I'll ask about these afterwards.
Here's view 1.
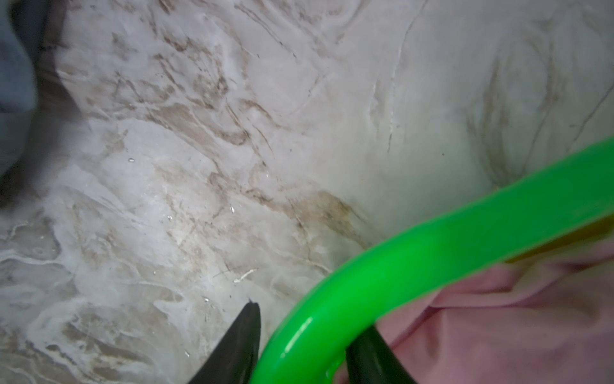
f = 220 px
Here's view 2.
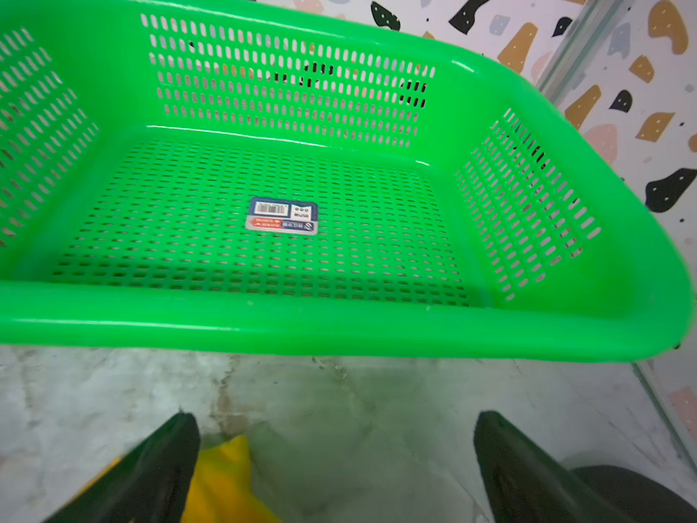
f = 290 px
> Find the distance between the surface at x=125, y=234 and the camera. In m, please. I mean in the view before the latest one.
I'd estimate 0.154 m.
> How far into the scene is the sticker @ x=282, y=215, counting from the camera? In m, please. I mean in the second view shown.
0.233 m or so.
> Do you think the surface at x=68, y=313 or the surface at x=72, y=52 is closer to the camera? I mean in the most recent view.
the surface at x=68, y=313
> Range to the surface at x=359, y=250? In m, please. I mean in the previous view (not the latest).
It's 0.151 m away.
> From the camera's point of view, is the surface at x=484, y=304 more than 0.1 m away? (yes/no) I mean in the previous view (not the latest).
Yes.
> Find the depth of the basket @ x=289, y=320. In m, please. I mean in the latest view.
Its depth is about 0.085 m.
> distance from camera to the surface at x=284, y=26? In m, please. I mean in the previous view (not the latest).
Maybe 0.151 m.
